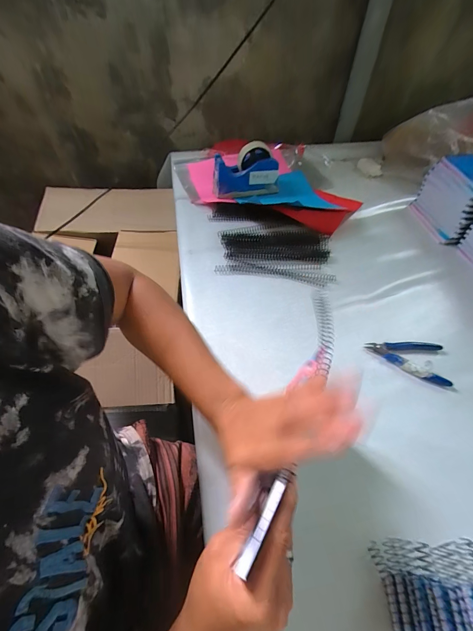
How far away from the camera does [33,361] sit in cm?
19.3

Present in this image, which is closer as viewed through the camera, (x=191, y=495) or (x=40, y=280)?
(x=40, y=280)

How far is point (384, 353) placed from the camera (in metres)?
0.448

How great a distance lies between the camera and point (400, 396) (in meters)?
0.407

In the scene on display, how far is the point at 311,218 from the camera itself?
2.030ft

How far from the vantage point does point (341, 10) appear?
769 mm

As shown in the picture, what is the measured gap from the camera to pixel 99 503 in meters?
0.225

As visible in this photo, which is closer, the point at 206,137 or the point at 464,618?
the point at 464,618

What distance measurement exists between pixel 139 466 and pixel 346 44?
1254 millimetres

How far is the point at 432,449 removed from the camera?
0.364 meters

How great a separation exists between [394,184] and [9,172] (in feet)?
3.982

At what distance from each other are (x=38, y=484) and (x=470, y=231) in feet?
2.616

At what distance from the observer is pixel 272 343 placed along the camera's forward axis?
18.05 inches

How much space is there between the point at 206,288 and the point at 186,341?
0.752 feet

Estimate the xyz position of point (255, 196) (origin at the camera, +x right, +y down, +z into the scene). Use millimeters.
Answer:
(49, -316, 743)

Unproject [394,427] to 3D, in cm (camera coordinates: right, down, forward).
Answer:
(21.3, 15.1, 37.8)

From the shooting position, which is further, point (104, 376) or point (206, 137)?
point (206, 137)

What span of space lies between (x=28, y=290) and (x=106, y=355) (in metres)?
0.448

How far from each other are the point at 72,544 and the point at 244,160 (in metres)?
0.764

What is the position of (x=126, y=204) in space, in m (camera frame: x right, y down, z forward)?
(-0.334, -0.338, 0.849)

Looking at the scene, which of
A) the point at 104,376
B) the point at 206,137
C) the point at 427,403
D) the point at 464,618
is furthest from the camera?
the point at 206,137

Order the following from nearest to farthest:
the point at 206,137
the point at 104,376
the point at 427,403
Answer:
1. the point at 427,403
2. the point at 104,376
3. the point at 206,137

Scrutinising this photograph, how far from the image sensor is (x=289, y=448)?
0.200 meters
